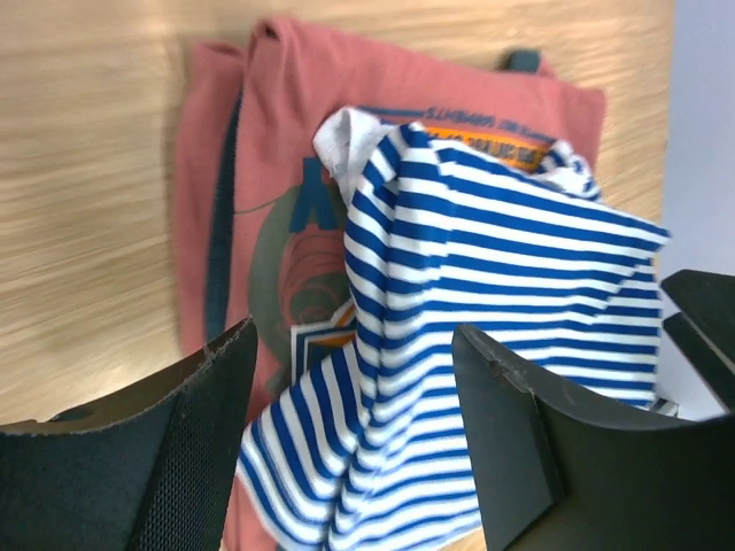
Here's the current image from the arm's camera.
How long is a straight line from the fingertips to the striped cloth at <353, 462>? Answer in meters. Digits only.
0.048
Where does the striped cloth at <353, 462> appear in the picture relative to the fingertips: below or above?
below
